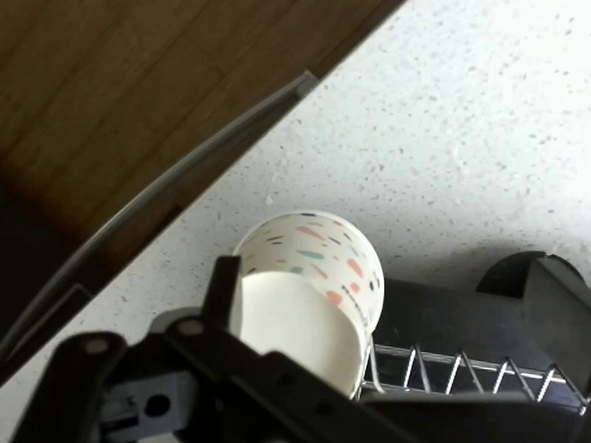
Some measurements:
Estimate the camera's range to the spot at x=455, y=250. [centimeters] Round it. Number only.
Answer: 37
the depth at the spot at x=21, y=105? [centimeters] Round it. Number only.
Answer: 136
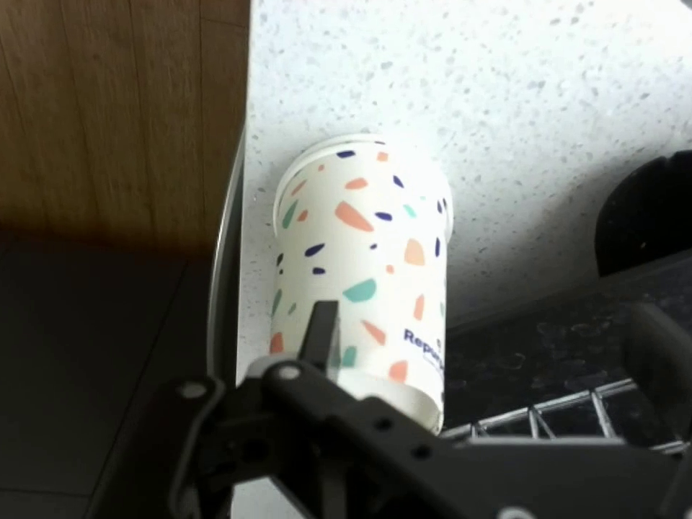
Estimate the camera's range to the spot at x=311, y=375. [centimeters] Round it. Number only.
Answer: 11
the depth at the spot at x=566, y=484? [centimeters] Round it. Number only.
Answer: 8
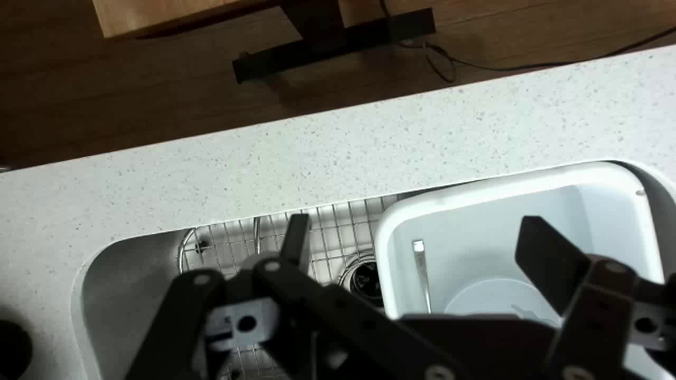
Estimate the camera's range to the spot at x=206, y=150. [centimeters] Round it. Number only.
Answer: 42
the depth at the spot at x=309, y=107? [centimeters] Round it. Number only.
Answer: 133
